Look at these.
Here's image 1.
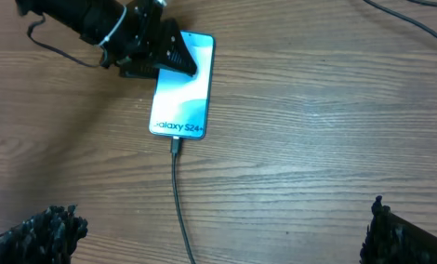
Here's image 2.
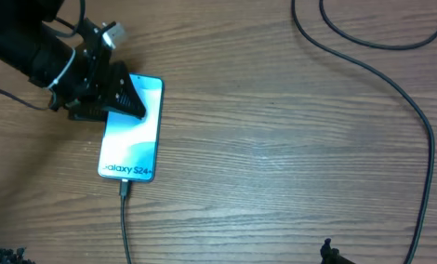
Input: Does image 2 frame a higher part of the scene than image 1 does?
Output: yes
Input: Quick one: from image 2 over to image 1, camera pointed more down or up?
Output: down
